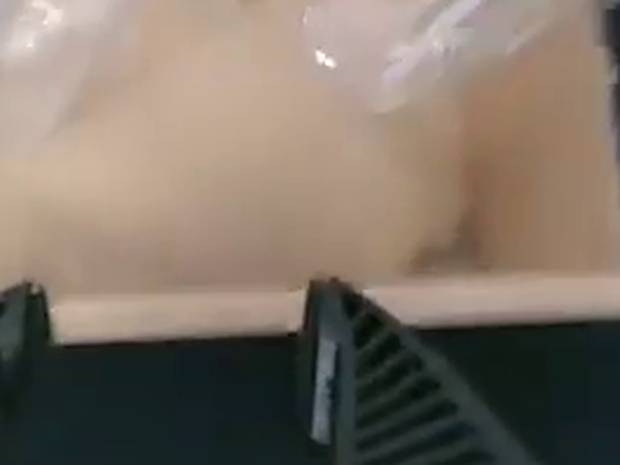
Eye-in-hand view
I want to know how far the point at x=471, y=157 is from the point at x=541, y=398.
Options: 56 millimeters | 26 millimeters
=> 56 millimeters
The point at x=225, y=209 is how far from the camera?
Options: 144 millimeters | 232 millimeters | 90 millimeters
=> 232 millimeters
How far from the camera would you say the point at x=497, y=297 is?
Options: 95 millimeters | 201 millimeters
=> 201 millimeters
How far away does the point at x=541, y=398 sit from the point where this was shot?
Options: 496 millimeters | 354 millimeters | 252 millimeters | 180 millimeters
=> 252 millimeters
